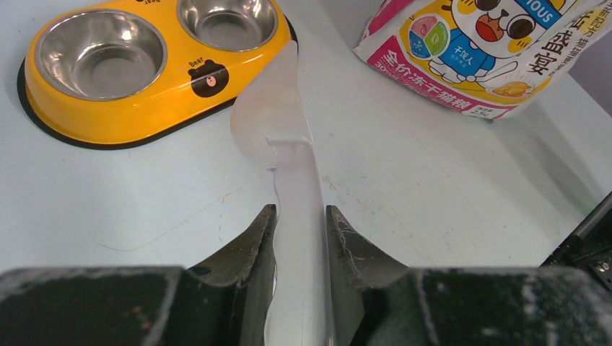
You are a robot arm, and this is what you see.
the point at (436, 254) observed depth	415 mm
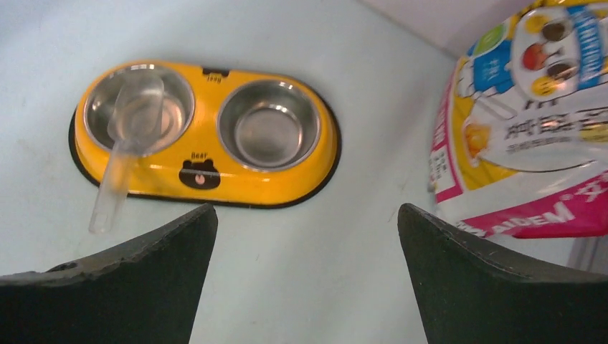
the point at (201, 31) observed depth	510 mm
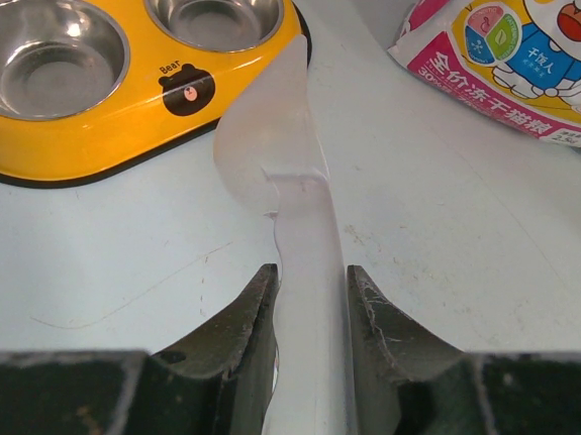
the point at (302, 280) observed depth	132 mm
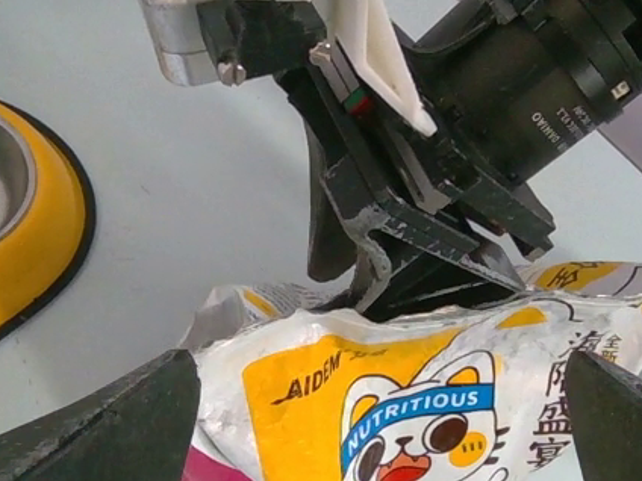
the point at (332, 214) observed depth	252 mm
